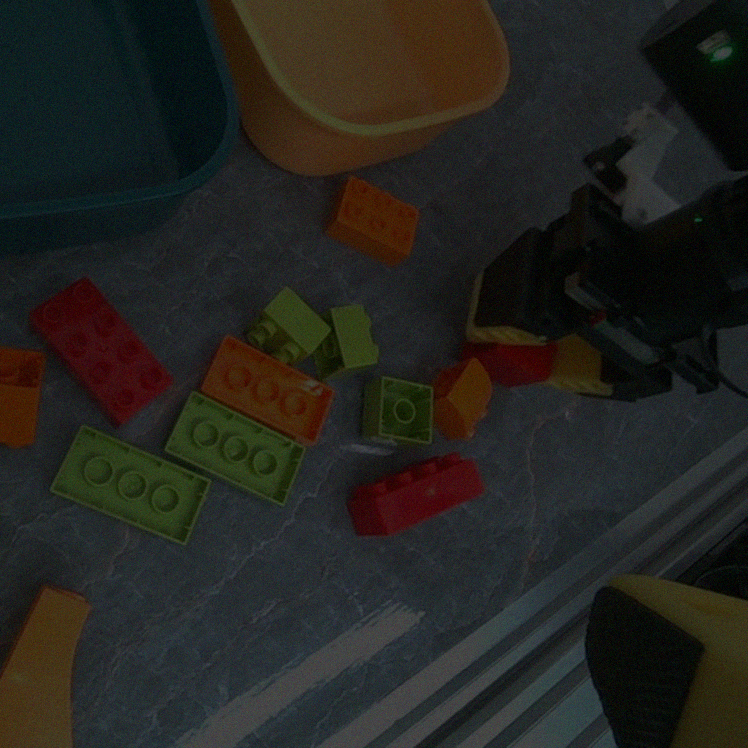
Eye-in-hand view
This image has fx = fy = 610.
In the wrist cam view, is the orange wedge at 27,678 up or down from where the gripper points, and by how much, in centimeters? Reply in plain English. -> That's 12.6cm down, gripper frame.
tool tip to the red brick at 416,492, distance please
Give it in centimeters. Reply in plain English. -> 21.8cm from the fingertips.
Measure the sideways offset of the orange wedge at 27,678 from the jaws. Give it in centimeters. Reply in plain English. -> Approximately 9.7cm left.
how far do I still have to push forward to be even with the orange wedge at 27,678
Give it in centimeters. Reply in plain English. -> Something like 8.2cm.
